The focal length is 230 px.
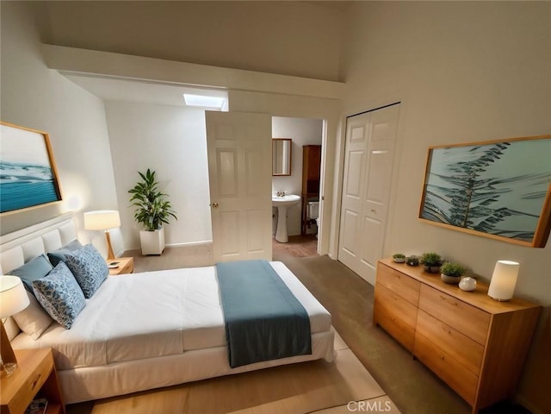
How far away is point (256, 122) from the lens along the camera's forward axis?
2.98m

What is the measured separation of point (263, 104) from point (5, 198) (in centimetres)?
257

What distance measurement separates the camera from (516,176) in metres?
1.45

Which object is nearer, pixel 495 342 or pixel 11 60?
pixel 495 342

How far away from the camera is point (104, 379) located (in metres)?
1.39

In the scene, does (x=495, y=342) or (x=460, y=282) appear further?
(x=460, y=282)

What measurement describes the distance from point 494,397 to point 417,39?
111 inches

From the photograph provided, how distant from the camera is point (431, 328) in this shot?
63.5 inches

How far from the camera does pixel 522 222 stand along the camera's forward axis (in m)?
1.42

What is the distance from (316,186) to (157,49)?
3.25 metres

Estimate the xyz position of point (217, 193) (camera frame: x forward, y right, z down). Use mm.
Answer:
(3008, -765, -176)

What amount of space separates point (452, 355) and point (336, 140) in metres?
2.72

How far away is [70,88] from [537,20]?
3.98 m

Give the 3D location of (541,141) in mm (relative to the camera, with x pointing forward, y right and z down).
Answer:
(1329, 1550, -378)

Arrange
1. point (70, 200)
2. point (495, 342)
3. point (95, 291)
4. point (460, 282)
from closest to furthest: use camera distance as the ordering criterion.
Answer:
point (495, 342) < point (460, 282) < point (95, 291) < point (70, 200)

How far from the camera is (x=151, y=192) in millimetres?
3551

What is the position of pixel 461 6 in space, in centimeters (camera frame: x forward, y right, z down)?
(175, 142, -153)

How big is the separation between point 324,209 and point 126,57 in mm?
3037

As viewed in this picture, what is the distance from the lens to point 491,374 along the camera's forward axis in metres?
1.34

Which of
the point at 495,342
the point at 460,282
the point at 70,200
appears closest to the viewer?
the point at 495,342

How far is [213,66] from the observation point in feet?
8.71

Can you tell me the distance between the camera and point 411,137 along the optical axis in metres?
2.23

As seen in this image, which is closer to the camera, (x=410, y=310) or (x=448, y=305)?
(x=448, y=305)
